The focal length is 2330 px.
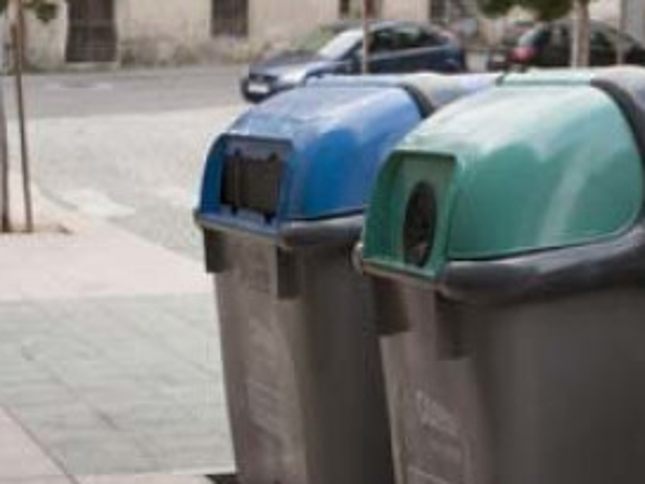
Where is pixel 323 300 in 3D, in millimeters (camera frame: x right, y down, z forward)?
(4, 183, 7370)

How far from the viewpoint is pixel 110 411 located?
10.4 m

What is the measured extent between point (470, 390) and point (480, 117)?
28.0 inches

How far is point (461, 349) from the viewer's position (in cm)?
596

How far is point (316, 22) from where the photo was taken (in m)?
46.3

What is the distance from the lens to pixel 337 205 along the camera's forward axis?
291 inches

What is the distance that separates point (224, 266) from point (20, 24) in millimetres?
12780

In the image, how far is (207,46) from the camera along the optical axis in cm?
4477

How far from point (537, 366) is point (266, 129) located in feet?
7.40

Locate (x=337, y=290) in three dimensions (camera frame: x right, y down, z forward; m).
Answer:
(0.05, 0.15, 7.34)

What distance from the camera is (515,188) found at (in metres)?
5.78

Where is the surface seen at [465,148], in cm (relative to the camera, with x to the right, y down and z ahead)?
(36, -24, 588)

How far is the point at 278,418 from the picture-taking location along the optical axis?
7872 millimetres

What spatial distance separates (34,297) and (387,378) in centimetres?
826

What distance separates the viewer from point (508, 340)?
5758 millimetres

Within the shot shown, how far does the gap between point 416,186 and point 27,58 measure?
35770mm

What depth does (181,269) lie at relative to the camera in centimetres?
1621

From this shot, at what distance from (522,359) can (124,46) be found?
38235mm
